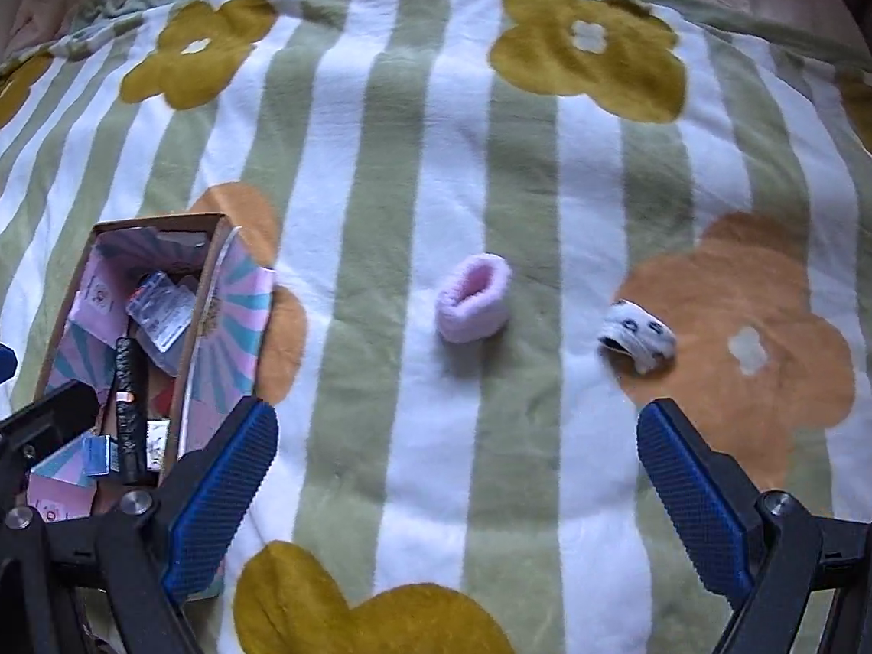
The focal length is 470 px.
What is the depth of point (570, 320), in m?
0.413
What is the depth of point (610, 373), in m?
0.389
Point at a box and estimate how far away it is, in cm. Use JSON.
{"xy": [201, 304], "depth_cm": 31.9}
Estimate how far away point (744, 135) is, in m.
0.424
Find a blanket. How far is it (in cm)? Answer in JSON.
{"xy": [377, 151], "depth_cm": 48.3}
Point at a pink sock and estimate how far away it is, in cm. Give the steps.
Location: (474, 298)
Endpoints: (470, 342), (475, 255)
Size in the image = √((475 − 470)² + (342 − 255)²) = 87 px
Real size ≈ 7.2 cm
Distance = focal length × real size ÷ size in the image = 470 × 7.2 ÷ 87 = 38.9 cm
